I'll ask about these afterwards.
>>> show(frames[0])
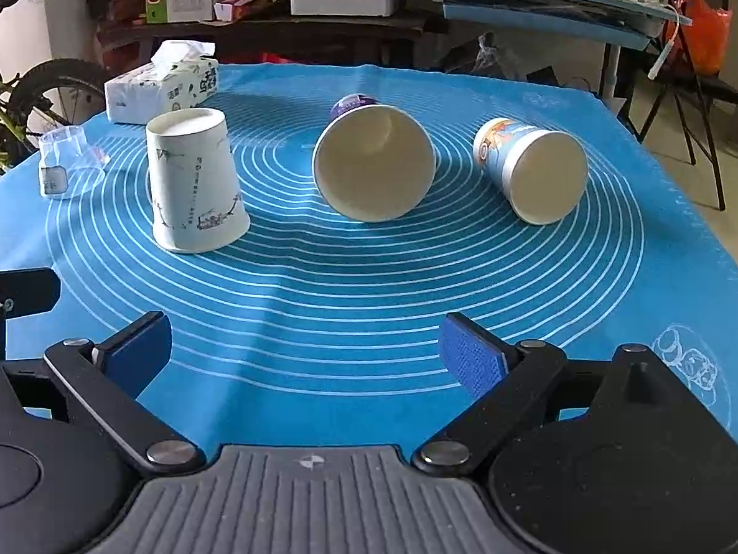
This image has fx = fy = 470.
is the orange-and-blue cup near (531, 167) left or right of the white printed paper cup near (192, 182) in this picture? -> Right.
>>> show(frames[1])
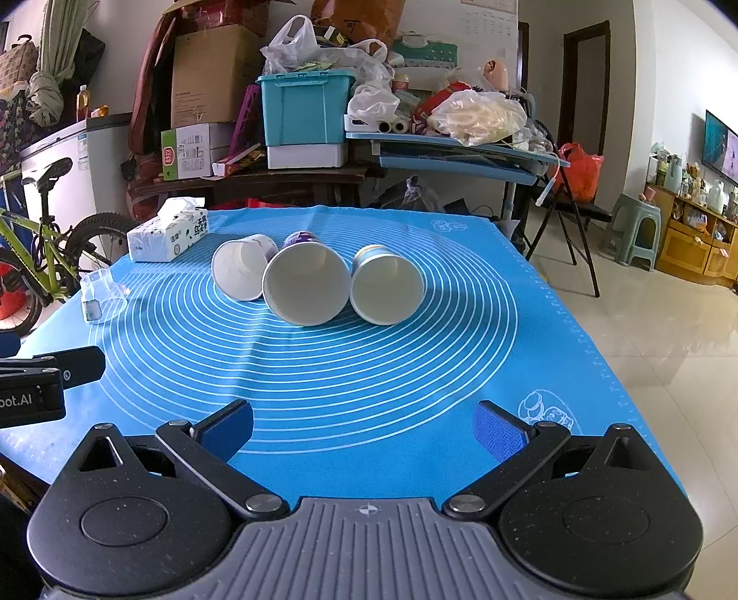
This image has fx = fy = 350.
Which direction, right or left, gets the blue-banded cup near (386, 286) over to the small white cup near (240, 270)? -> Left.
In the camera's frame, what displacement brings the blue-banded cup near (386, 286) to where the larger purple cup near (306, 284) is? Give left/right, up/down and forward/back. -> 7.2 cm left / 0.1 cm up / 0.9 cm back.
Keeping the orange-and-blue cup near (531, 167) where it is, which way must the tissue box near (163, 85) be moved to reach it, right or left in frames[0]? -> Right.
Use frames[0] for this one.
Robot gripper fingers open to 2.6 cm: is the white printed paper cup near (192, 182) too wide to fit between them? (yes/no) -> Yes.
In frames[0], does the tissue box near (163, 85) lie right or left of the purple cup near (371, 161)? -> Left.
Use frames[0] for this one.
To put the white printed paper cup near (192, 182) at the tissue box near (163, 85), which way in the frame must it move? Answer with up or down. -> Up.
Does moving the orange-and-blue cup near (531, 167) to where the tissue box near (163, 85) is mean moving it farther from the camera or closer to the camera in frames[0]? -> Farther.
